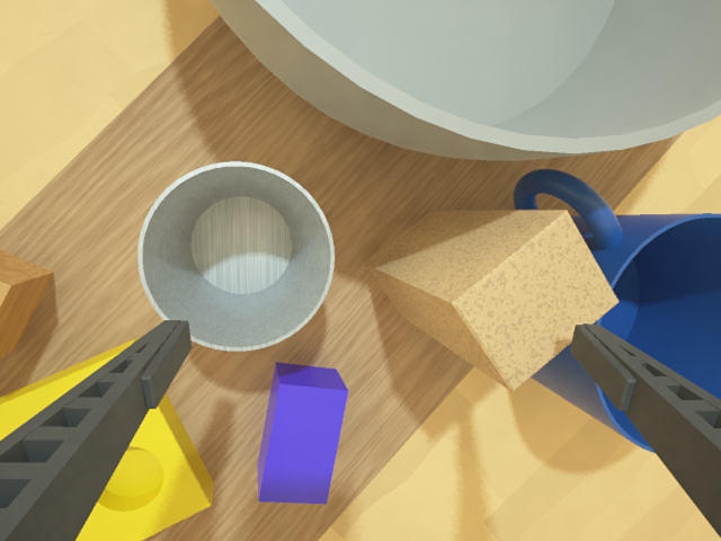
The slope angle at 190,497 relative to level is 0°.
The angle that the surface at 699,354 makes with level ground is 88°.
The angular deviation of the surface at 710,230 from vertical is 1°.
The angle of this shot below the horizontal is 75°.
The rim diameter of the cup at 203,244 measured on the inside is 6cm.
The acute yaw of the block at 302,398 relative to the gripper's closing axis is 80°.
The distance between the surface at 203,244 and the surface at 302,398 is 8cm.
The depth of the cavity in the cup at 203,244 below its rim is 6cm.
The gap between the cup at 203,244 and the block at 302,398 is 3cm.
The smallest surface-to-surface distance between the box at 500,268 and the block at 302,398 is 4cm.
